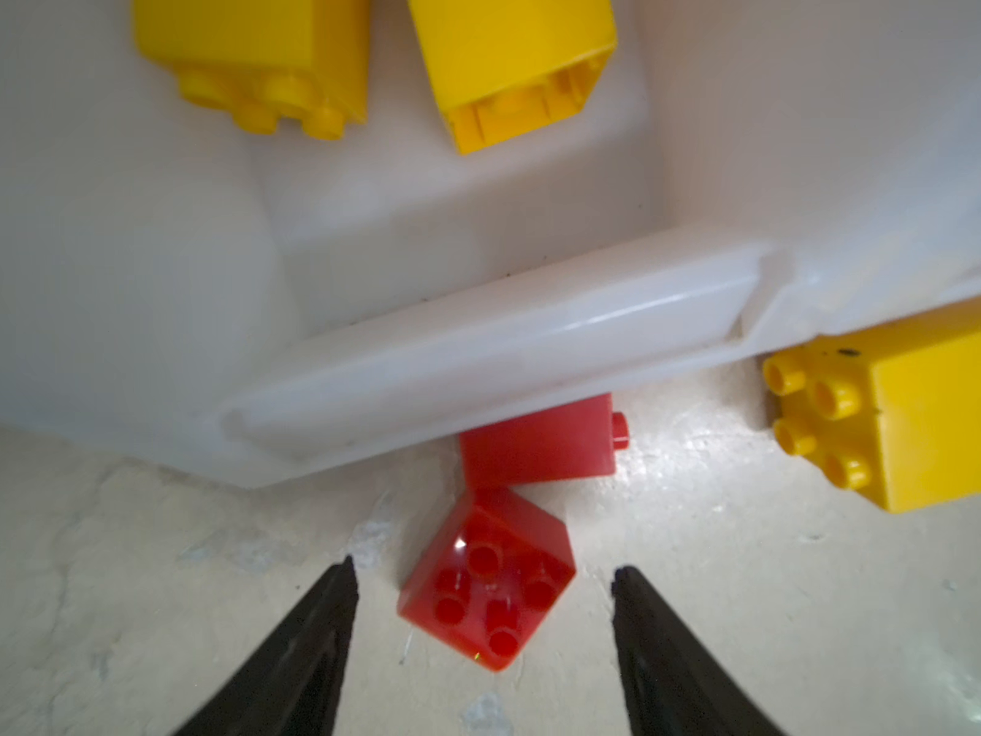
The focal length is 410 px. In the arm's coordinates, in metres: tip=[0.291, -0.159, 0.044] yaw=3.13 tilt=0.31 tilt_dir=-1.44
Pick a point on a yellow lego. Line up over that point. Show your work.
Yellow lego: at (933, 407)
Going straight down, the gripper lands at: (493, 574)
Error right in the picture ~ 0.086 m
Error up in the picture ~ 0.043 m
Picture right, in the arm's axes = (cos(yaw), sin(yaw)) = (cos(3.13), sin(3.13)) = (-1.000, 0.012)
Picture up, in the arm's axes = (-sin(yaw), cos(yaw)) = (-0.012, -1.000)
Move = error right * picture right + error up * picture up = 0.086 * (-1.000, 0.012) + 0.043 * (-0.012, -1.000) = (-0.087, -0.042) m
Goal = tip + move = (0.291, -0.159) + (-0.087, -0.042) = (0.204, -0.201) m
Length of the move = sqrt((-0.087)**2 + (-0.042)**2) = 0.097 m
Lined up before moving (within 0.02 m)? 0.097 >= 0.02, so no
